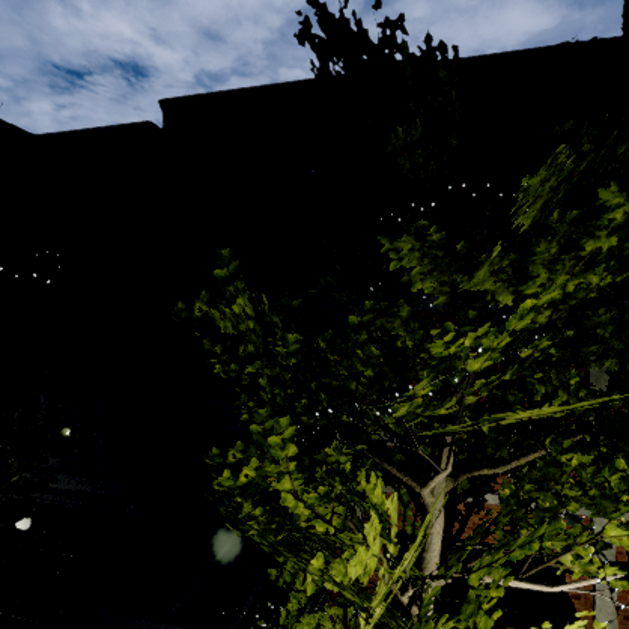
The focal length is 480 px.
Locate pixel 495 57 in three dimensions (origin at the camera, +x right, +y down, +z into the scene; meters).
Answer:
(3.12, -4.51, 8.44)

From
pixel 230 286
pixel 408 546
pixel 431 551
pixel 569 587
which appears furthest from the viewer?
pixel 408 546

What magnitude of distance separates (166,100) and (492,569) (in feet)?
32.8

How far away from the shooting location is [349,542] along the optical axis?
3.89 m

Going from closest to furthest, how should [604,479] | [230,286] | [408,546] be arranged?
1. [230,286]
2. [604,479]
3. [408,546]

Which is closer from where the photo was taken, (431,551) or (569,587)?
(569,587)

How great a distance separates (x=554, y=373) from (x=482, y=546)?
5.14 metres

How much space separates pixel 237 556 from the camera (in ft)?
33.3

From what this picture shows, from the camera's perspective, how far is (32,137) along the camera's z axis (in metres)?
10.4

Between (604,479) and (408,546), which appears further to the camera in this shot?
(408,546)

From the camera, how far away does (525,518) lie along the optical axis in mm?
4722

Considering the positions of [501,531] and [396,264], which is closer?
[396,264]

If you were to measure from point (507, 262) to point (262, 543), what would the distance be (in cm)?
290

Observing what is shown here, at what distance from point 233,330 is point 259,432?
94 cm

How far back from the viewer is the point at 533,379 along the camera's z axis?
18.6ft

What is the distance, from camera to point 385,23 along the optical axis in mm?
3741

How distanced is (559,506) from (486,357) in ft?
7.66

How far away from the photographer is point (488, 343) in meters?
2.77

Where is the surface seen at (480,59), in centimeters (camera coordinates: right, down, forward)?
(288, -453, 849)

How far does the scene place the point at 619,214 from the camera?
3754 mm

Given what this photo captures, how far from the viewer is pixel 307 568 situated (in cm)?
392

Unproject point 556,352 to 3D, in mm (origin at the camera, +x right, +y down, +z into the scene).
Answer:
(2201, 328, 4734)

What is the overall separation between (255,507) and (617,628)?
738 cm
